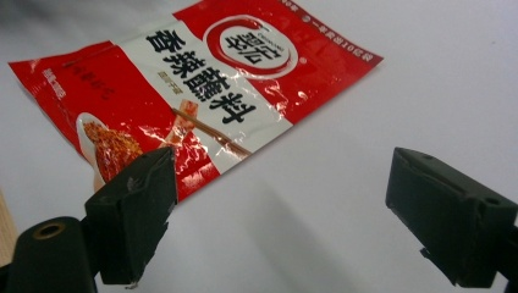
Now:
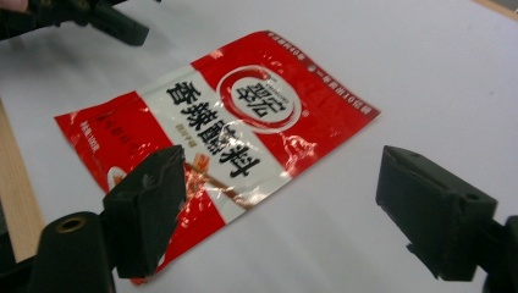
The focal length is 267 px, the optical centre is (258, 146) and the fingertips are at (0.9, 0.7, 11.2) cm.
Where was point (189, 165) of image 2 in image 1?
[175, 110]
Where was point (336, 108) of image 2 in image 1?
[335, 55]
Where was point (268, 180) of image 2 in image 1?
[265, 126]
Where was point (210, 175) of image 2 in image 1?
[200, 121]
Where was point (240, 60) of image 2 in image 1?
[228, 10]
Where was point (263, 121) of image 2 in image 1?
[256, 67]
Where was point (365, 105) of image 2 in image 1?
[366, 53]
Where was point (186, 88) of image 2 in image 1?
[168, 36]
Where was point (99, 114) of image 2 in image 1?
[66, 61]
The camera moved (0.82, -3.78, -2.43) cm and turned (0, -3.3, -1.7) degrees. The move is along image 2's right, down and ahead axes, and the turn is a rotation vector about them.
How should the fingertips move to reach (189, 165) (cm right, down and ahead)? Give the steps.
Same point in image 1: (175, 110)
Lens distortion: small
With the camera's turn undone = (175, 110) rotated by (0, 3.3, 1.7) degrees = (193, 108)
Disparity in y = 108 - 165 = -57 px
Pixels from centre = 108 - 146 = -38 px
Depth = (focal length * move down - pixels from centre * move ahead) / disparity = (267 * (-3.78) - (-38) * (-2.43)) / (-57) = (-1009.26 - 92.34) / (-57) = -1101.6 / (-57) = 19.3 cm
Right of the camera = (x - centre x) * depth / focal length = (189 - 258) * 19.3 / 267 = -5.0 cm
Down from the camera = (y - centre y) * depth / focal length = (165 - 146) * 19.3 / 267 = 1.4 cm
From the fingertips = (right, down, depth) - fingertips = (-5.0, 1.4, 19.3) - (0.9, 0.7, 11.2) = (-5.9, 0.7, 8.1) cm
Between the fingers? no
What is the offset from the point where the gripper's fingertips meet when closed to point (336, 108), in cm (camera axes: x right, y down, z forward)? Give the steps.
Same point in image 1: (335, 55)
Lens distortion: small
With the camera's turn undone = (335, 55) rotated by (0, 3.3, 1.7) degrees = (355, 56)
Disparity in y = 56 - 108 = -52 px
Pixels from centre = 56 - 146 = -90 px
Depth = (focal length * move down - pixels from centre * move ahead) / disparity = (267 * (-3.78) - (-90) * (-2.43)) / (-52) = (-1009.26 - 218.7) / (-52) = -1227.96 / (-52) = 23.6 cm
Right of the camera = (x - centre x) * depth / focal length = (336 - 258) * 23.6 / 267 = 6.9 cm
Down from the camera = (y - centre y) * depth / focal length = (108 - 146) * 23.6 / 267 = -3.4 cm
From the fingertips = (right, down, depth) - fingertips = (6.9, -3.4, 23.6) - (0.9, 0.7, 11.2) = (6.0, -4.1, 12.4) cm
Between the fingers? no
